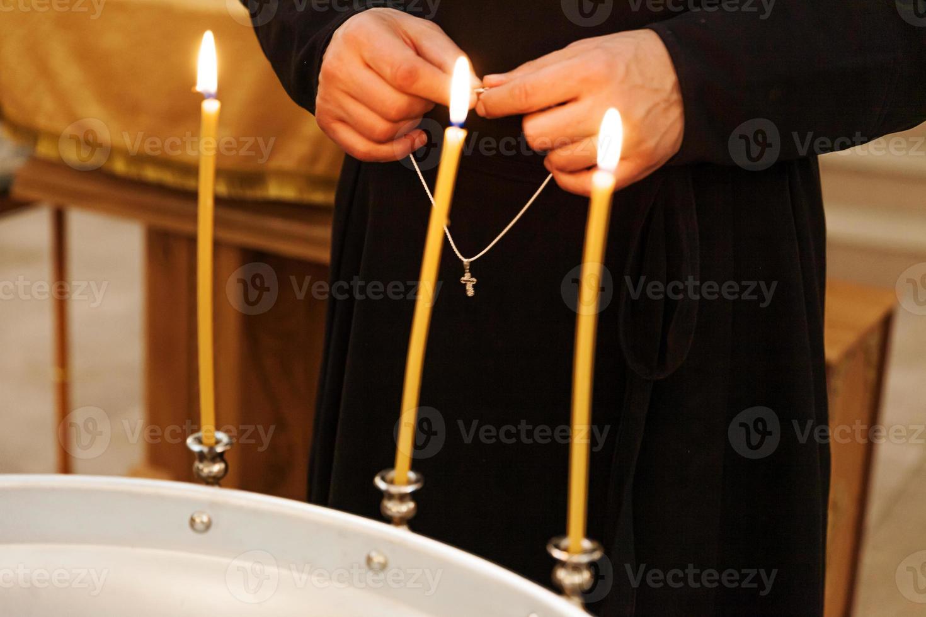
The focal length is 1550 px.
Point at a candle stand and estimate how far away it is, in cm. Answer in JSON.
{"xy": [574, 566], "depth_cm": 68.3}
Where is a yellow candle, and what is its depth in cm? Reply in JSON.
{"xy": [590, 319], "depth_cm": 65.4}
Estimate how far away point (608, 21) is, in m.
1.01
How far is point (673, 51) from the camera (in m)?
0.93
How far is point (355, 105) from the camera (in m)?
0.98
